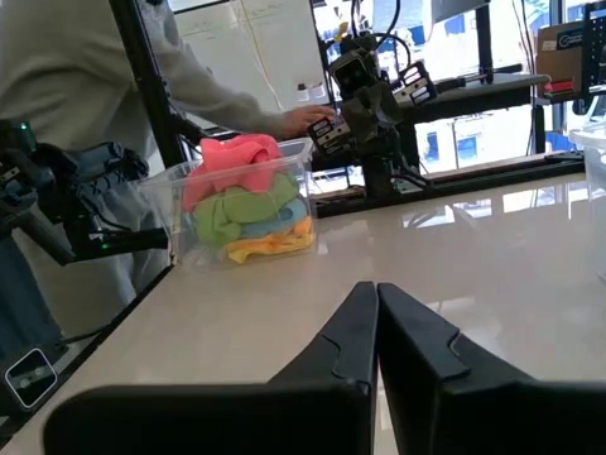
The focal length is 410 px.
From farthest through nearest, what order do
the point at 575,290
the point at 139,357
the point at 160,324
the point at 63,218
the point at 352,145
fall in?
the point at 63,218, the point at 352,145, the point at 160,324, the point at 139,357, the point at 575,290

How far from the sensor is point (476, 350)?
66 millimetres

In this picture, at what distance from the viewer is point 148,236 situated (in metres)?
0.902

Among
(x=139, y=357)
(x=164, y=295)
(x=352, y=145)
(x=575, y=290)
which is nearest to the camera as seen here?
(x=575, y=290)

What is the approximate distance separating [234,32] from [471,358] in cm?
380.0

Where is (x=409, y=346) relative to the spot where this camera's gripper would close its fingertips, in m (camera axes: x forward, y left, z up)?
(-0.038, 0.002, -0.002)

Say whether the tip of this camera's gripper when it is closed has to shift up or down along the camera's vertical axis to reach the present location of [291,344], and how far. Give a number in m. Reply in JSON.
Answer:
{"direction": "down", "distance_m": 0.100}

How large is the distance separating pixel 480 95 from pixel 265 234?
2.436 ft

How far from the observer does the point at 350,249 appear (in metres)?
0.614

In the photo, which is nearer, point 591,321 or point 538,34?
point 591,321

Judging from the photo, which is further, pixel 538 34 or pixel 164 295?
pixel 538 34

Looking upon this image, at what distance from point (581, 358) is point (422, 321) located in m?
0.312

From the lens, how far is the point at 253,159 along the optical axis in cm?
60.9

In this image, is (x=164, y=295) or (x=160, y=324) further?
(x=164, y=295)

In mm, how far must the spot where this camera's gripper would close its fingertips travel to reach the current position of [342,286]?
409

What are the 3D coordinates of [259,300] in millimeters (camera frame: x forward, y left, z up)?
(528, 54, -92)

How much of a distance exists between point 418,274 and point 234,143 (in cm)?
33.6

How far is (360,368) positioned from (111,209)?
0.989 m

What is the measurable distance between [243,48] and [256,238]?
10.592 feet

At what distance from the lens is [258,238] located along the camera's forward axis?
646mm

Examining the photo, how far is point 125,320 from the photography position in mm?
571

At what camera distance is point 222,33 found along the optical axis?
345.7 cm

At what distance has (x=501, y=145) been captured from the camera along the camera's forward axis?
3091 mm

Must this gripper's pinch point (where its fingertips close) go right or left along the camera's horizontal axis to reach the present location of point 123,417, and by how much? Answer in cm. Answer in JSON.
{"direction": "left", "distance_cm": 3.7}

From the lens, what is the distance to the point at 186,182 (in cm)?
61.4

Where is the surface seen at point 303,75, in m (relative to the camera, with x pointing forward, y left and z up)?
(3.477, -0.013, 1.287)

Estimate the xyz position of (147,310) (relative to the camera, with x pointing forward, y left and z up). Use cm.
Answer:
(58.4, 21.3, -11.4)
